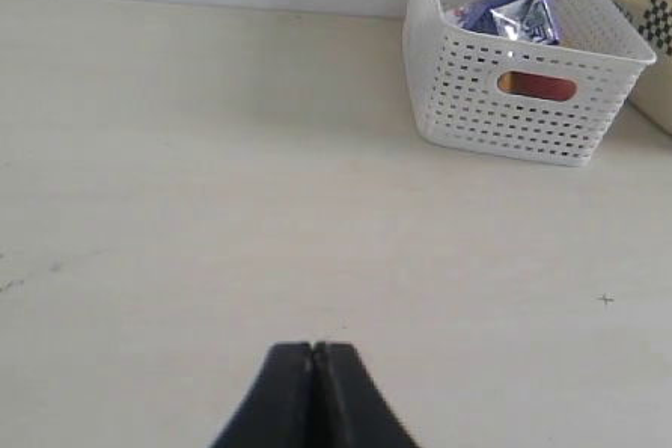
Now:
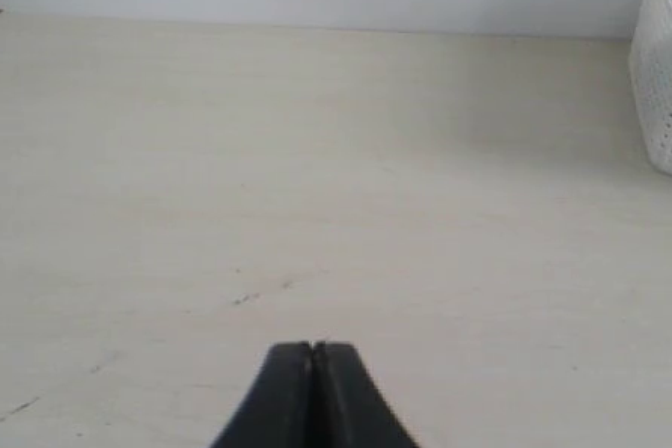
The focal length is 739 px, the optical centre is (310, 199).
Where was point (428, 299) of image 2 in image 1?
[207, 273]
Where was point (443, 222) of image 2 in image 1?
[225, 196]
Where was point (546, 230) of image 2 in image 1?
[323, 199]
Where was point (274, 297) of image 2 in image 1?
[42, 283]
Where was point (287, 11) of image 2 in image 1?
out of view
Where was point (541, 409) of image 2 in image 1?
hidden
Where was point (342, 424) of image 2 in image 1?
on the gripper
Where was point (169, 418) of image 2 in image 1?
out of view
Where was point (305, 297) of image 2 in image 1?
[76, 281]
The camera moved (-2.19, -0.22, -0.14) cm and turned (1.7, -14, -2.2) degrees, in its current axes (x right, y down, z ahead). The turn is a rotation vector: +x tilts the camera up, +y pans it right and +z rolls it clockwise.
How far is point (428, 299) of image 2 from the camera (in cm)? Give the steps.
Match in image 1: (207, 273)
Lens distortion: small
Corrected for the turn = (207, 273) rotated by (-1.7, 14, 2.2) degrees = (385, 294)
Parallax in x = 385 - 428 = -43 px
Pixels from centre = 385 - 310 = 75 px
Depth = (focal length × move right - pixels from centre × move ahead) / parallax = (739 × (-2.19) - 75 × (-0.14)) / (-43) = (-1618.41 - (-10.5)) / (-43) = -1607.91 / (-43) = 37.4 cm
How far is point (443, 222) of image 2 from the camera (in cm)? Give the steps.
Match in image 1: (225, 196)
Lens distortion: small
Corrected for the turn = (225, 196) rotated by (-1.7, 14, 2.2) degrees = (406, 218)
Parallax in x = 406 - 443 = -37 px
Pixels from centre = 406 - 310 = 96 px
Depth = (focal length × move right - pixels from centre × move ahead) / parallax = (739 × (-2.19) - 96 × (-0.14)) / (-37) = (-1618.41 - (-13.44)) / (-37) = -1604.97 / (-37) = 43.4 cm
